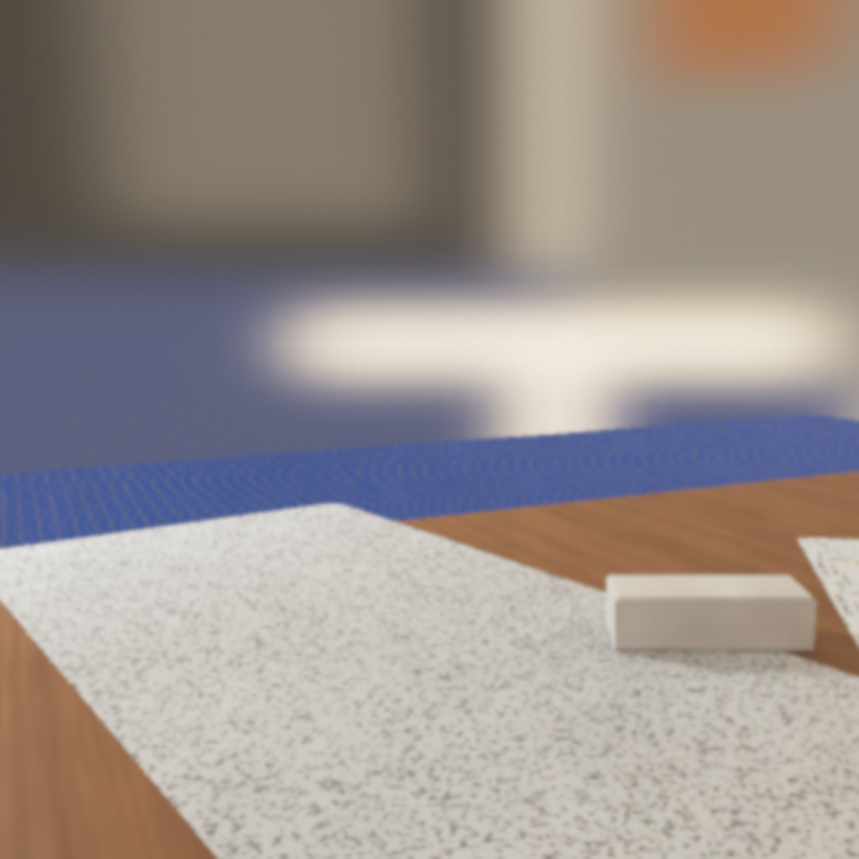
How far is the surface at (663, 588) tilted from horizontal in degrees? about 2°
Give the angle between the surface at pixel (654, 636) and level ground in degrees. about 89°
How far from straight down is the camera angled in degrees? about 83°
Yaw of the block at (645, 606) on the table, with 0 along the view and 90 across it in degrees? about 85°
